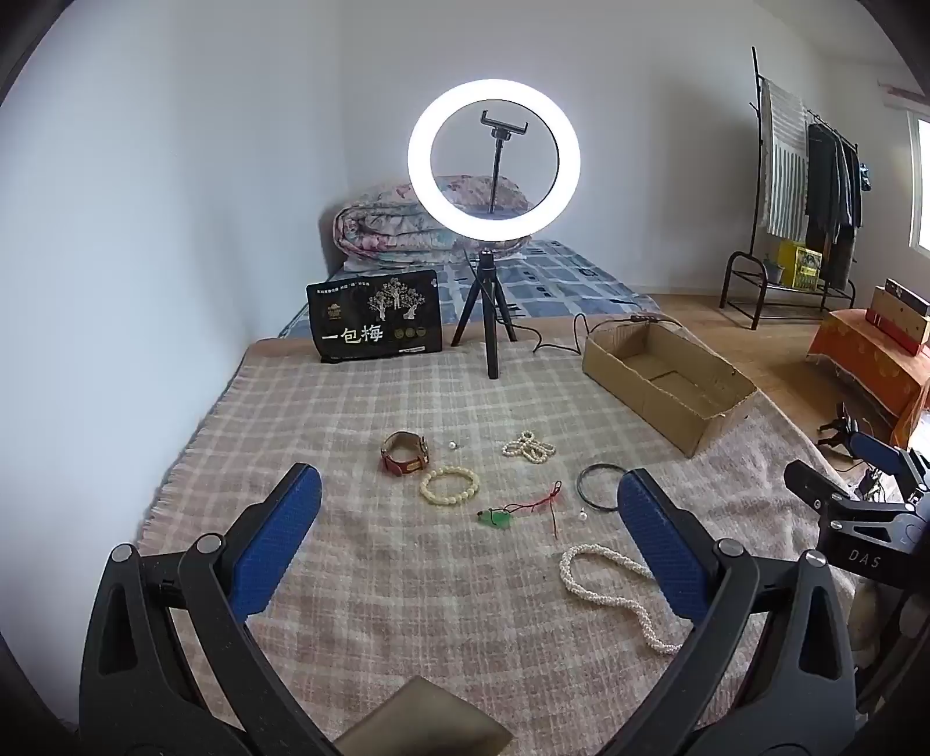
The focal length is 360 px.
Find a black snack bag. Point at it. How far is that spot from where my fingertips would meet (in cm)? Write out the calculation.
Where the fingertips would meet: pixel (465, 460), depth: about 13.1 cm
Black snack bag: pixel (366, 316), depth: about 60.7 cm
Forward = object depth - fingertip depth = 60.7 - 13.1 = 47.6 cm
Right of the fingertips: about -17.4 cm
Down from the fingertips: about -12.4 cm
Straight-line distance = sqrt(forward^2 + right^2 + down^2) = sqrt(47.6^2 + (-17.4)^2 + (-12.4)^2) = 52.2 cm
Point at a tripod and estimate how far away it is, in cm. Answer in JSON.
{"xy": [486, 284], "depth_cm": 57.0}
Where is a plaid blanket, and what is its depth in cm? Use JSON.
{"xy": [395, 589], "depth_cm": 27.0}
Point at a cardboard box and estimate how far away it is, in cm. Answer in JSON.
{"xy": [679, 387], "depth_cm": 51.6}
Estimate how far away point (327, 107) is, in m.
1.081
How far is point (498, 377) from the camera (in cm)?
57.2
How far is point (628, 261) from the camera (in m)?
1.826
